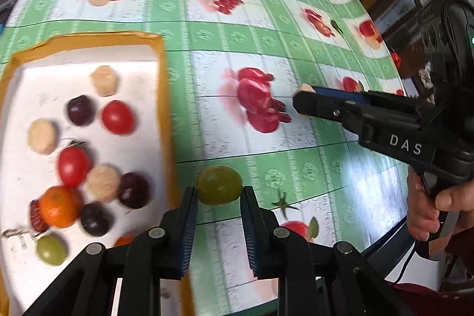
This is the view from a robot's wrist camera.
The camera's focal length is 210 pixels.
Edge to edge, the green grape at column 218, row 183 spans 2.6 cm.
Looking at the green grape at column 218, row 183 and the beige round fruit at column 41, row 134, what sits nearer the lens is the green grape.
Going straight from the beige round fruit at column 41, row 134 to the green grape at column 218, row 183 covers 16.3 cm.
